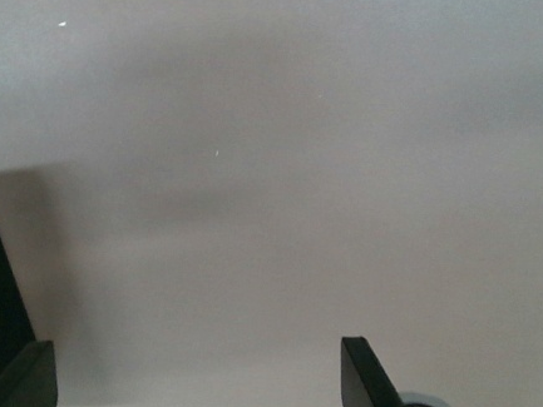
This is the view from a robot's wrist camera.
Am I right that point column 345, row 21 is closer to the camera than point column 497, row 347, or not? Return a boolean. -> True
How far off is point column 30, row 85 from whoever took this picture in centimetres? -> 36
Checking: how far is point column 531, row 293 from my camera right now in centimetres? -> 40
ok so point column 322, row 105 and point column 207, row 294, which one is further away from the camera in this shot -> point column 207, row 294
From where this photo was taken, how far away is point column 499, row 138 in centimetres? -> 35
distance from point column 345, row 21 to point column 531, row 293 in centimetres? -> 26
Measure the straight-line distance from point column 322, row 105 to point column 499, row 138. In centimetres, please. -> 13
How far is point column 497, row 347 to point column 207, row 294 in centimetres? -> 25
